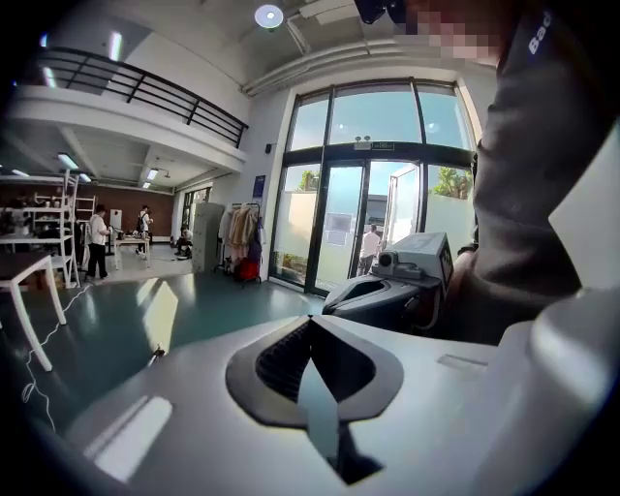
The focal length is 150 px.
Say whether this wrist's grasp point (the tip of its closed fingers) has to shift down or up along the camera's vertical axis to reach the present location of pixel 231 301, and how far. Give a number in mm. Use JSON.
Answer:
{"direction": "down", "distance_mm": 768}

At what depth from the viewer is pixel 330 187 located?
241.1cm

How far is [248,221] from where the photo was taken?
93.94 inches

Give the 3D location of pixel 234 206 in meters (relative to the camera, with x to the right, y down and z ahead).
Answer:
(-1.533, -0.783, 2.764)

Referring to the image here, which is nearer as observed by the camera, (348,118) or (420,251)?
(420,251)

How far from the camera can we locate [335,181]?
7.760 ft

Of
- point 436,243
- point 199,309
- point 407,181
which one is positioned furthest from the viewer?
point 407,181

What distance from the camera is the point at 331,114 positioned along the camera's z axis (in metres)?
2.26

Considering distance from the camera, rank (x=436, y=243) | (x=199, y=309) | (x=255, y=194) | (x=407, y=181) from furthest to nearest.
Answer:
(x=255, y=194), (x=407, y=181), (x=199, y=309), (x=436, y=243)

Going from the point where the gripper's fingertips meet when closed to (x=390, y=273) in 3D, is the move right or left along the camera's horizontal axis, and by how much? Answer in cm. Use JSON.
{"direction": "right", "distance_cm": 9.8}

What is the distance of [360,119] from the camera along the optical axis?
202.6 cm

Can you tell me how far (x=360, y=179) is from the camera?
215.4cm

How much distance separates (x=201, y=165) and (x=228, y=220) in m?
2.05

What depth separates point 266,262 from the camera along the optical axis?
9.473 ft

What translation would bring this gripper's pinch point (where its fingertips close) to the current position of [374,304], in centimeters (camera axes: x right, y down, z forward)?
(5.2, 0.2, 1.3)

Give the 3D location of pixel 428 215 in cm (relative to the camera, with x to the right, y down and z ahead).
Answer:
(168.7, -41.5, 170.9)

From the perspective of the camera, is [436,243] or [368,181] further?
[368,181]

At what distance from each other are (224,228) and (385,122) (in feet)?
11.49

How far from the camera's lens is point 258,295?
2.22m

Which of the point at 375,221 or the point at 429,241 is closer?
the point at 429,241

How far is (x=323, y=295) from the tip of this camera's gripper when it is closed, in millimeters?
2527

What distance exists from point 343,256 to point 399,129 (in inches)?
90.90

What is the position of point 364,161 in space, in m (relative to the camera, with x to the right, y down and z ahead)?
(0.890, -1.348, 2.081)

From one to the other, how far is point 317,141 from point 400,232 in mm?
2186

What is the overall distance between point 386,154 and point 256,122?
3.05 m

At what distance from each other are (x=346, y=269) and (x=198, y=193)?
585.2cm

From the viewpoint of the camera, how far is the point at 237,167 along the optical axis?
9.399 feet
